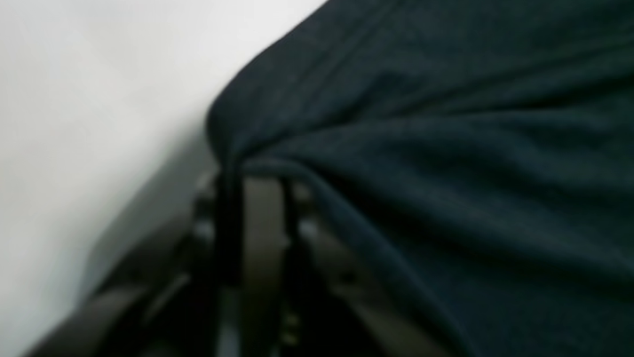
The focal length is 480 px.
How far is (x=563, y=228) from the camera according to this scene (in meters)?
0.22

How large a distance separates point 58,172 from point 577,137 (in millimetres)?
212

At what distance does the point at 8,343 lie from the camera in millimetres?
140

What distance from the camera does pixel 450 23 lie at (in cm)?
21.6

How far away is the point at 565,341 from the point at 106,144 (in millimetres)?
201

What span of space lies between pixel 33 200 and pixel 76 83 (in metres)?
0.04

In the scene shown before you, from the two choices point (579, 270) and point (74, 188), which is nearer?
point (74, 188)

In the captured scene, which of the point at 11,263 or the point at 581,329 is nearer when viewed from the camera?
the point at 11,263

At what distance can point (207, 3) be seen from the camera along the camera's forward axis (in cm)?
18.7

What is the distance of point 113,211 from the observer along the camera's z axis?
160 millimetres

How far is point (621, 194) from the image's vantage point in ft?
0.77

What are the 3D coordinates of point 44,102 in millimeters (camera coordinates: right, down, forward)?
(-93, -26, 156)

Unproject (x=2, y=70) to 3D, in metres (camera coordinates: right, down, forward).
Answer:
(-0.106, -0.037, 0.152)

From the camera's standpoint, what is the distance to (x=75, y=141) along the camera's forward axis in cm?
15.9

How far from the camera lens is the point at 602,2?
0.810 ft

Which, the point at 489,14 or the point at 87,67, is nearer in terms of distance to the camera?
the point at 87,67

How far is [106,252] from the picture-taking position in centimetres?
15.7

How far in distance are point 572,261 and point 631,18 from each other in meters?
0.12

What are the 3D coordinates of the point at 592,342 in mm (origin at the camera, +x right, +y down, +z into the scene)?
(116, 71, 219)

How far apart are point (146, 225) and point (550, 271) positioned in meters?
0.16

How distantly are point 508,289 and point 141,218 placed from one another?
14.7cm
